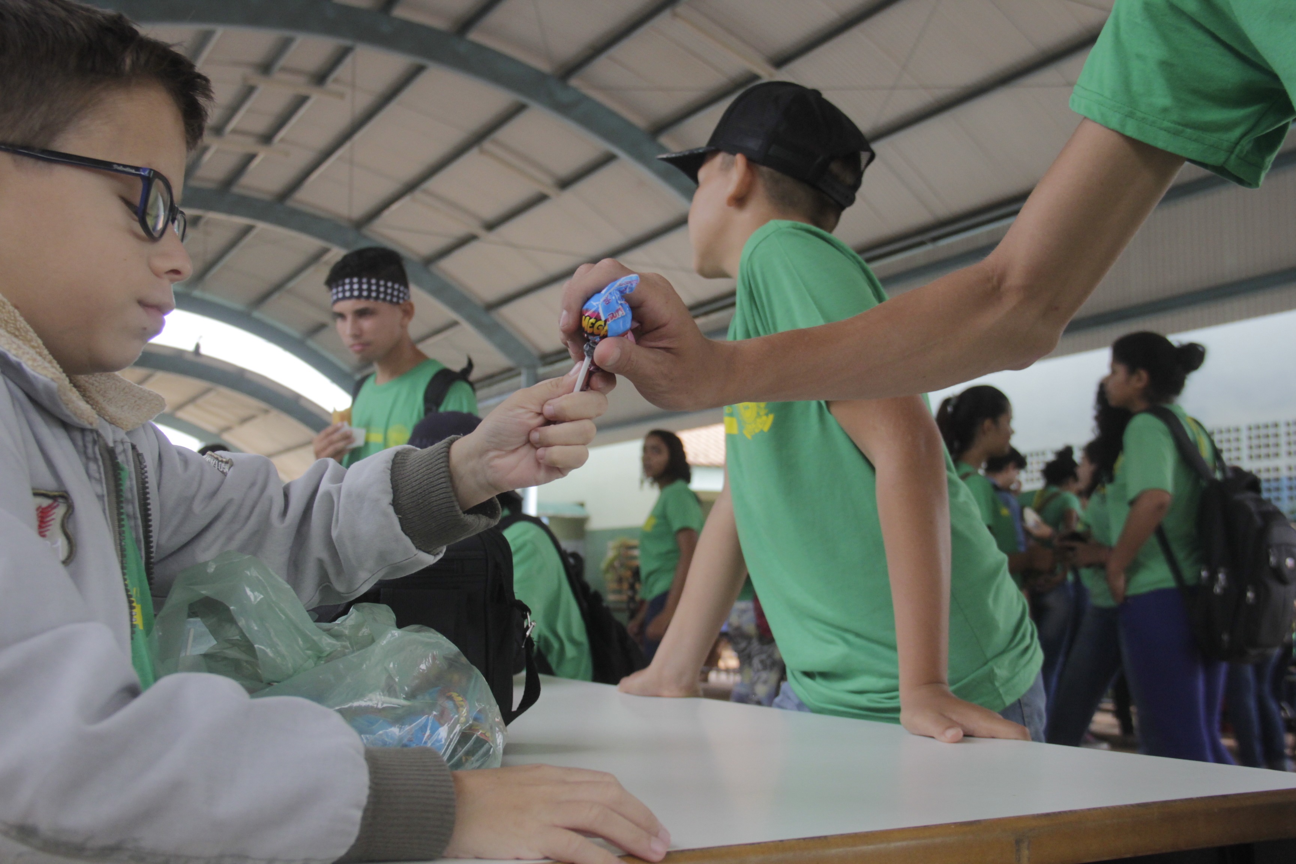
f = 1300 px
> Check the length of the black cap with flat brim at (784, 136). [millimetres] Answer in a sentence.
Based on the photo, the length of the black cap with flat brim at (784, 136) is estimated at 269 mm.
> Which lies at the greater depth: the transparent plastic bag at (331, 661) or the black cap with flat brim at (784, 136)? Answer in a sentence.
Comparing the transparent plastic bag at (331, 661) with the black cap with flat brim at (784, 136), the object at greater depth is the black cap with flat brim.
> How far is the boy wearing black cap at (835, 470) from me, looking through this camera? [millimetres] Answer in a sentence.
The boy wearing black cap at (835, 470) sits 1423 mm from the camera.
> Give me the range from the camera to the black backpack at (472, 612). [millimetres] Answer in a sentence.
From the lens, the black backpack at (472, 612) is about 1347 mm away.
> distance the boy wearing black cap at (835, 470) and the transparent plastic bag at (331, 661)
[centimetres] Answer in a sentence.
The vector from the boy wearing black cap at (835, 470) to the transparent plastic bag at (331, 661) has a length of 61.4 cm.
